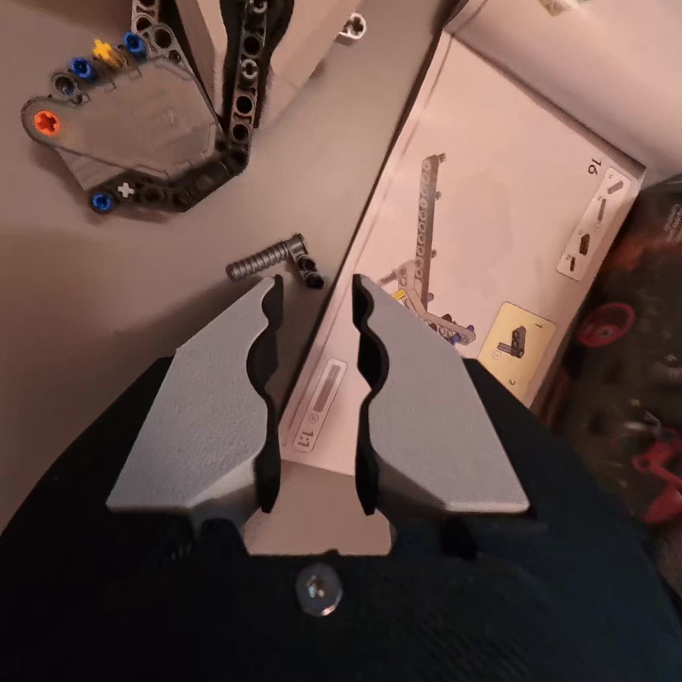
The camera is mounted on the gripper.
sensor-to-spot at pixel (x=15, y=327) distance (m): 0.141
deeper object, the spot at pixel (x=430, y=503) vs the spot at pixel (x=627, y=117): spot at pixel (x=627, y=117)
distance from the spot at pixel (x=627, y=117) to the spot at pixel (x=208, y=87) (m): 0.172
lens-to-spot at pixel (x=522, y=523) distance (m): 0.065
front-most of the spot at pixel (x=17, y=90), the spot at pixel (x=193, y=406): spot at pixel (x=193, y=406)
